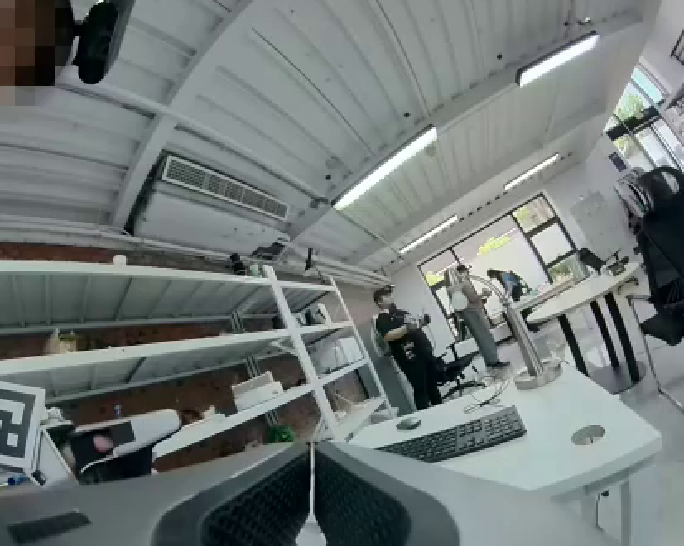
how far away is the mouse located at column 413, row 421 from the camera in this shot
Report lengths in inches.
Maybe 29.3in.
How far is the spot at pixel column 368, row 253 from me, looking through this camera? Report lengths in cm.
About 464.3cm.
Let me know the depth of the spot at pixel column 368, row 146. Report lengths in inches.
It's roughly 100.7in from the lens.
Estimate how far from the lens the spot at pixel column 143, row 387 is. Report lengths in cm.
About 117.9cm.
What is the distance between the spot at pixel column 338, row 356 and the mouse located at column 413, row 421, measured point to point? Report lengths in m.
Approximately 1.492m.
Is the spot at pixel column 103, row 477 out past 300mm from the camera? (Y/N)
N
